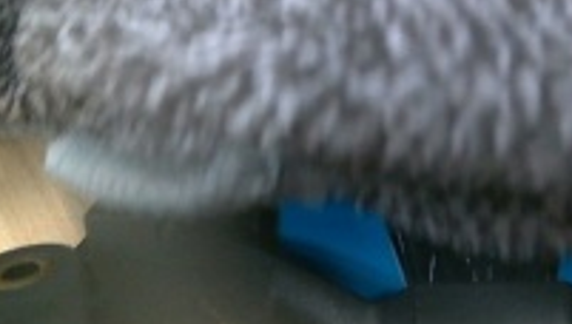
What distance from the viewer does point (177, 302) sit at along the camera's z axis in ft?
0.230

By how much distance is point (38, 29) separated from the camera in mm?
76

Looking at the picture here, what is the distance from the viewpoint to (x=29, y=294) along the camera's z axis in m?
0.061

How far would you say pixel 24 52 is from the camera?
0.262ft

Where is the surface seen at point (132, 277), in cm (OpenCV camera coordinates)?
(-1.5, 1.2, 6.9)

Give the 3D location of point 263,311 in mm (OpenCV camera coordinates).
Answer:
(-2, 14, 64)

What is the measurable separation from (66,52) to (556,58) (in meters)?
0.052

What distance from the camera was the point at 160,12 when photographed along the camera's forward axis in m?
0.061

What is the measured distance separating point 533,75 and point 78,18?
0.051 m

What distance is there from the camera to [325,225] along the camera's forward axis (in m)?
0.064

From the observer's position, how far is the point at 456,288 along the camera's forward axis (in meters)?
0.059

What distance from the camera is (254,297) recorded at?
0.065 meters

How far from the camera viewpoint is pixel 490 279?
0.200ft

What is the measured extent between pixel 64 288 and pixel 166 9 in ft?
0.088

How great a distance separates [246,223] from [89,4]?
0.029 m

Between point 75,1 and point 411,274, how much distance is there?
4.7 cm

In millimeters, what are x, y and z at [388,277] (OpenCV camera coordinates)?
(10, 11, 62)
